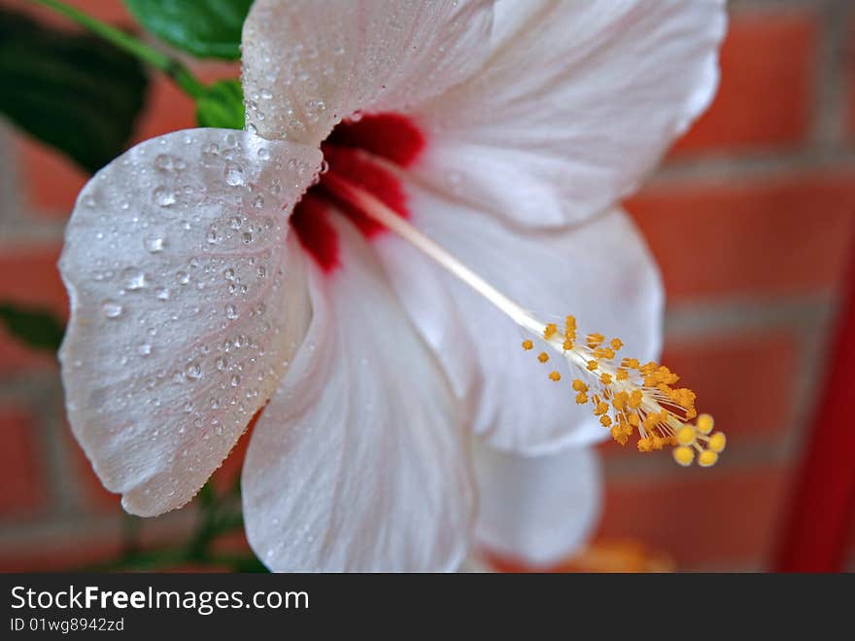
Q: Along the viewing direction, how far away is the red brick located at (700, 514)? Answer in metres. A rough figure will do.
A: 0.77
